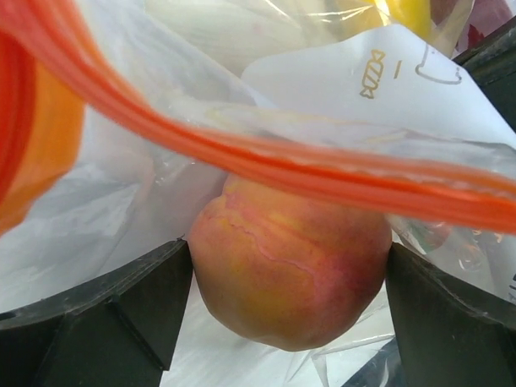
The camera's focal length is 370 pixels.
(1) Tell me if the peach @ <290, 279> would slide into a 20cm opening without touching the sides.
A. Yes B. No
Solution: A
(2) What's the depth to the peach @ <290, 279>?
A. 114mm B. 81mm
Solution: A
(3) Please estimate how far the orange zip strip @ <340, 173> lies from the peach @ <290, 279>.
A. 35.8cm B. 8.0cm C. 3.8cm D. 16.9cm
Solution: C
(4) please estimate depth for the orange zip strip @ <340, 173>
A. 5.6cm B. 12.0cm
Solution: B
